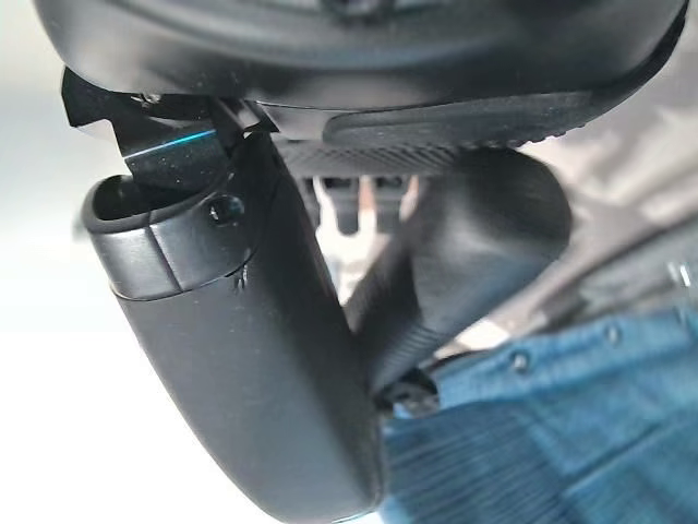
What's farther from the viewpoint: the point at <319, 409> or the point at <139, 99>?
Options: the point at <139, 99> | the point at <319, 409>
the point at <319, 409>
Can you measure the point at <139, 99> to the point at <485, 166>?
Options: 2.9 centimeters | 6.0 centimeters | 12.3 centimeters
6.0 centimeters
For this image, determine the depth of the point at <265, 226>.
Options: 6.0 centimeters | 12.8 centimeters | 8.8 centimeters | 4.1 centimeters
6.0 centimeters
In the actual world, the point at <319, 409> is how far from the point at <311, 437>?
0.8 centimeters
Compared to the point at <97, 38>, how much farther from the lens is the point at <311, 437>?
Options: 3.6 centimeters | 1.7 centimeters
3.6 centimeters
